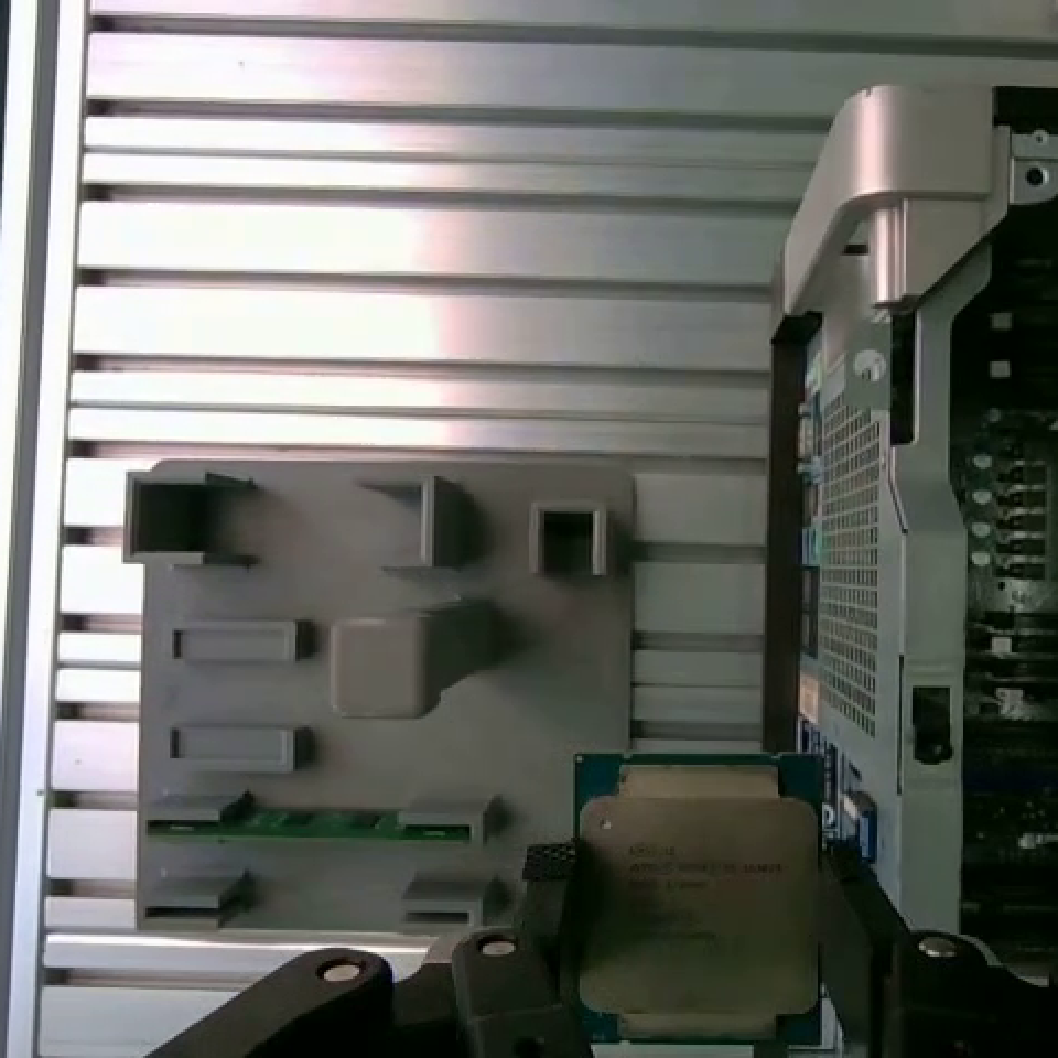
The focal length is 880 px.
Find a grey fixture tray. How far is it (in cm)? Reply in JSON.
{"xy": [389, 686], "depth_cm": 24.9}
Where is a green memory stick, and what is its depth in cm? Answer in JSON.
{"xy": [278, 823], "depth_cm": 36.9}
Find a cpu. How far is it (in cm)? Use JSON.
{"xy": [695, 913], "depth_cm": 15.3}
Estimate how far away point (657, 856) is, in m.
0.15
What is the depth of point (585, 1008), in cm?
15.4
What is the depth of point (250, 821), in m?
0.37
